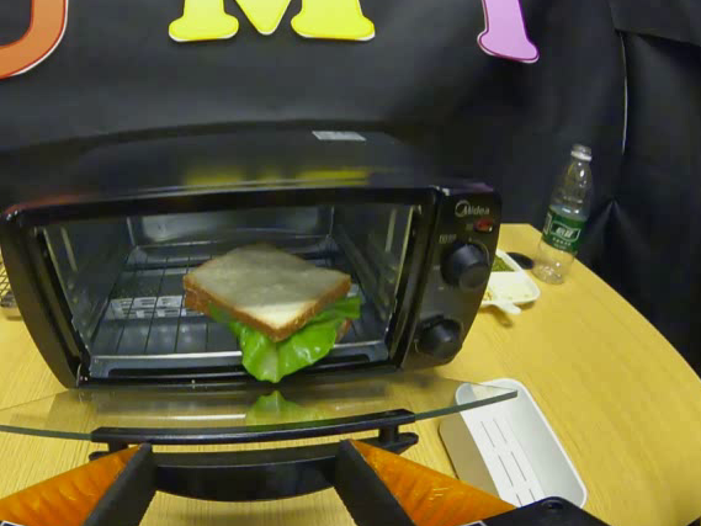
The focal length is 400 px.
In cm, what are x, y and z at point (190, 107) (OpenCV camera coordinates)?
(-22.0, -26.4, 50.0)

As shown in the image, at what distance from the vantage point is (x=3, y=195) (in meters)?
0.45

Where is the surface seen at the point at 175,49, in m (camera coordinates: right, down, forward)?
(-0.227, -0.358, 0.450)

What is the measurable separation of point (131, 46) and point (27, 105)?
0.20m

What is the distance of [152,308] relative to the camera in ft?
1.04

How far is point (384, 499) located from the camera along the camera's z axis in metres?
0.10

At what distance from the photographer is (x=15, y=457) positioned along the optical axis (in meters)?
0.18

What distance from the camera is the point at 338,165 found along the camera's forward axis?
264 millimetres

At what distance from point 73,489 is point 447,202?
0.24 m

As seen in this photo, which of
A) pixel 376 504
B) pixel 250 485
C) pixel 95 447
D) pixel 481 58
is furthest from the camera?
pixel 481 58

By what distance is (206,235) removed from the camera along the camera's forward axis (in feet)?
1.39

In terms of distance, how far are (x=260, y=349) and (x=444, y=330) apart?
0.433 feet

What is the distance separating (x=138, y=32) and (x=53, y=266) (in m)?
0.46

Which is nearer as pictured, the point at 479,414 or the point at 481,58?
the point at 479,414

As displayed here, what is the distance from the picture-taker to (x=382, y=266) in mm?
300

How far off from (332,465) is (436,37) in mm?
678

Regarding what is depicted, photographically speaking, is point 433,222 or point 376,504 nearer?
point 376,504

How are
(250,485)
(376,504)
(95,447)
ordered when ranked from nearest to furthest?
(376,504) < (250,485) < (95,447)

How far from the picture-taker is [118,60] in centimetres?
42.8

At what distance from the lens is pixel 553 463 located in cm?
22.2

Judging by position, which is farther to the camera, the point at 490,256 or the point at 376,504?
the point at 490,256

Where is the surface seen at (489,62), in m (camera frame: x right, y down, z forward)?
(0.274, -0.399, 0.591)

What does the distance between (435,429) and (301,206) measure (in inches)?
8.46
